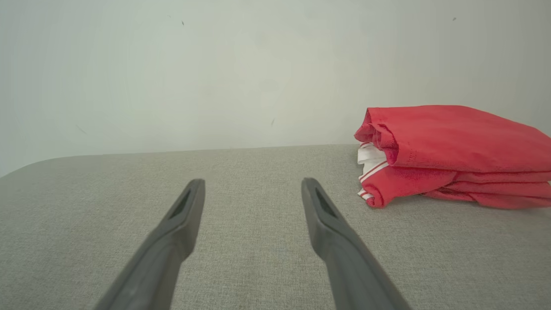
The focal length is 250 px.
Depth to the garment at (x=460, y=153), please.
Options: 399 millimetres | 243 millimetres
243 millimetres
Depth to the spot at pixel (x=221, y=204), please.
Options: 516 millimetres | 276 millimetres | 148 millimetres
276 millimetres
Depth to the spot at pixel (x=205, y=4), please.
Options: 312 millimetres | 491 millimetres
491 millimetres
Depth to the spot at pixel (x=459, y=259), please.
Options: 824 millimetres | 210 millimetres | 416 millimetres | 1632 millimetres
210 millimetres
Depth to the spot at pixel (x=185, y=108), please.
Options: 1301 millimetres | 599 millimetres
599 millimetres
